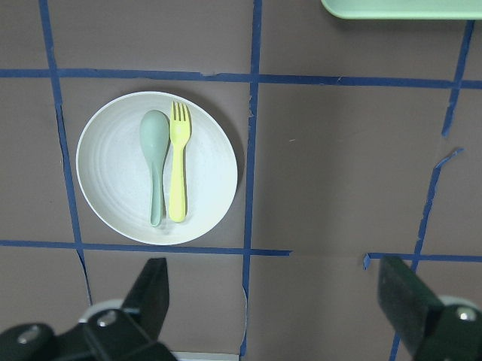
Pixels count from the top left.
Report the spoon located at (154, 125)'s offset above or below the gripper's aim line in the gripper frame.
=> 4.7 centimetres up
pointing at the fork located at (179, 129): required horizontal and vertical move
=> 9.8 centimetres left and 4.2 centimetres up
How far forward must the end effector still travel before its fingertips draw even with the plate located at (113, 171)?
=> 29.1 centimetres
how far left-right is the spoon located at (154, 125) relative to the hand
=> 12.7 centimetres left
